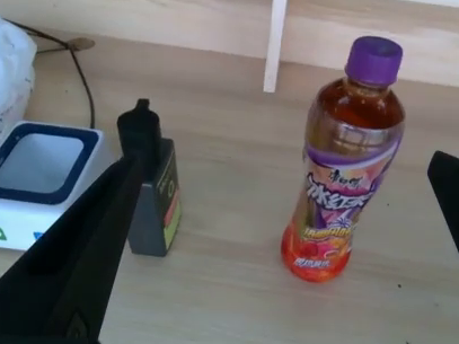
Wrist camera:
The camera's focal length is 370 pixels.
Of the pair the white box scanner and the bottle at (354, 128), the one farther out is the white box scanner.
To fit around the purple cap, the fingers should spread 0.027 metres.
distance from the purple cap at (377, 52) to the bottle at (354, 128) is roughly 0.043 metres
